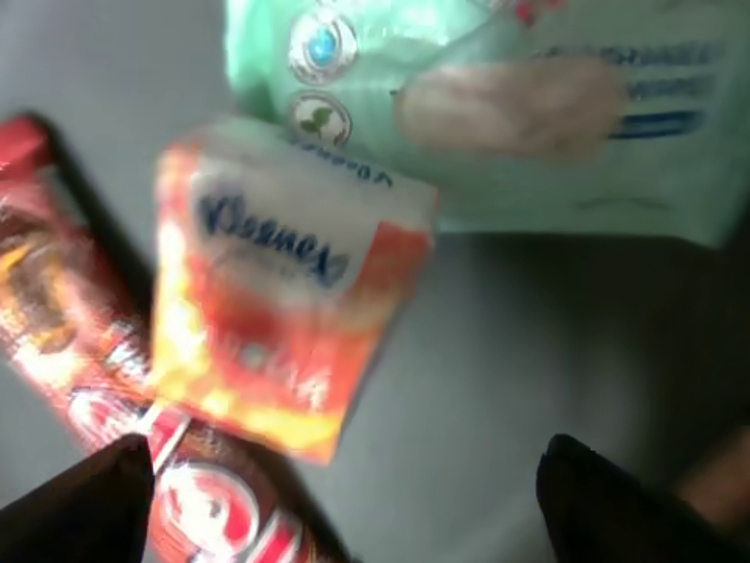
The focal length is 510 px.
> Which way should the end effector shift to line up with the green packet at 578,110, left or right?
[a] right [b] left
a
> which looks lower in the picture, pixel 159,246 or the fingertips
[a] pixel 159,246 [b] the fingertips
b
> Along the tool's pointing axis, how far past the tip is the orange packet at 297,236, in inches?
0.7 in
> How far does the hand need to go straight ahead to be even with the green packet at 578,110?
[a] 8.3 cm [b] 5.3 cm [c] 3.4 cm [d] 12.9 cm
c
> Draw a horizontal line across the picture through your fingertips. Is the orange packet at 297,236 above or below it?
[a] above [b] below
a
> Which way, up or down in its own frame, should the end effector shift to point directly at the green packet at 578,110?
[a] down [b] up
b
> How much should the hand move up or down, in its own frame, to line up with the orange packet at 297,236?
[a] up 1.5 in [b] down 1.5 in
a
